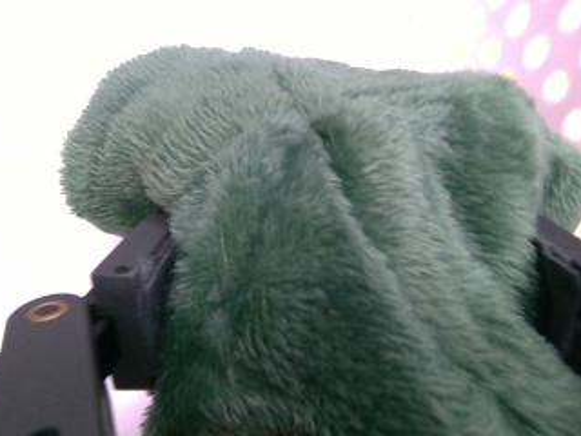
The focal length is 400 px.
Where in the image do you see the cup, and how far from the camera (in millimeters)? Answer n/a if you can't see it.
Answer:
n/a
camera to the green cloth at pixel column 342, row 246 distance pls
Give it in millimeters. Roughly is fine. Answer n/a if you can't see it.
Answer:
69 millimeters
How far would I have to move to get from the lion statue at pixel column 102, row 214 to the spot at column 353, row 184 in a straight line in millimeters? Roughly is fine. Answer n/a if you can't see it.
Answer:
n/a
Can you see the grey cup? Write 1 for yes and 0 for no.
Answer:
0
